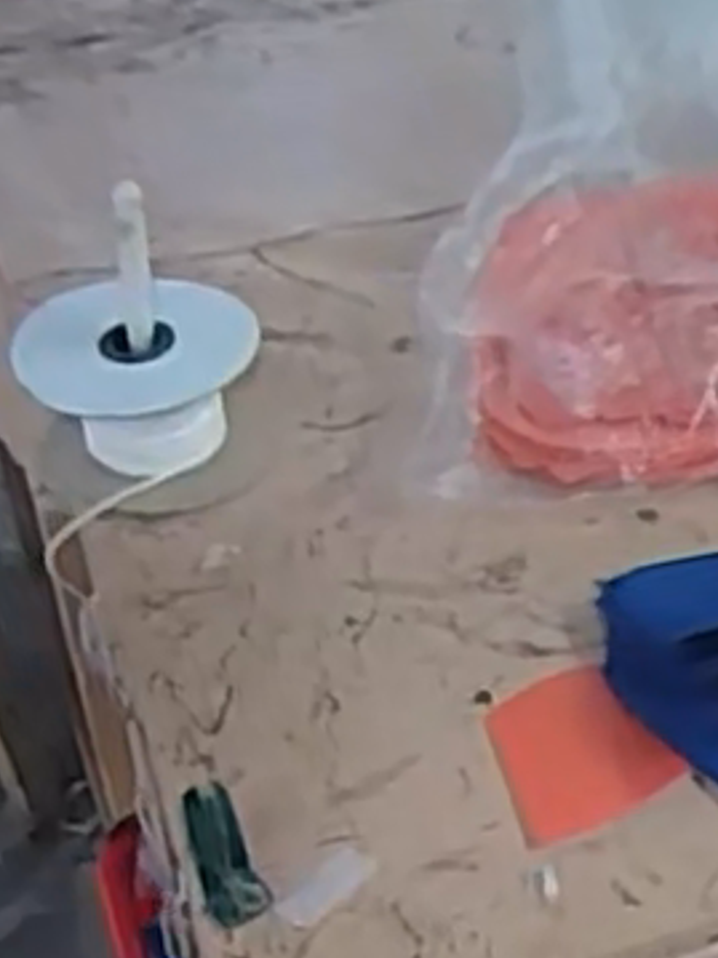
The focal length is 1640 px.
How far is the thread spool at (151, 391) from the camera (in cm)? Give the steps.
Edge pixels: (9, 352), (258, 352)
Actual size ≈ 9.9 cm
Size in the image = 258 - 9 = 249 px
Depth = focal length × actual size / size in the image = 1640 × 9.9 / 249 = 65.2 cm
